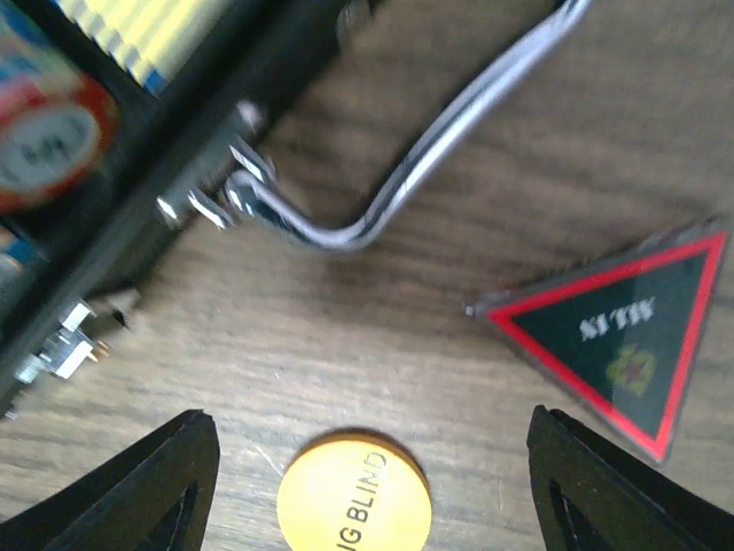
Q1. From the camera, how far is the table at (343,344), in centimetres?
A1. Maybe 13.2 centimetres.

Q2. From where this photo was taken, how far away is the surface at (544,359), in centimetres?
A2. Somewhere near 11.7 centimetres.

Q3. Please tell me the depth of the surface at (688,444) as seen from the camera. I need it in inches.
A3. It's roughly 5.0 inches from the lens.

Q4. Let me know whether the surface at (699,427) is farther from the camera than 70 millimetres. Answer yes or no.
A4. yes

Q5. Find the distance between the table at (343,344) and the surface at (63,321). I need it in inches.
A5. Estimated: 2.8 inches.

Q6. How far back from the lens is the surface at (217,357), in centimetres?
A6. Looks like 13.6 centimetres.

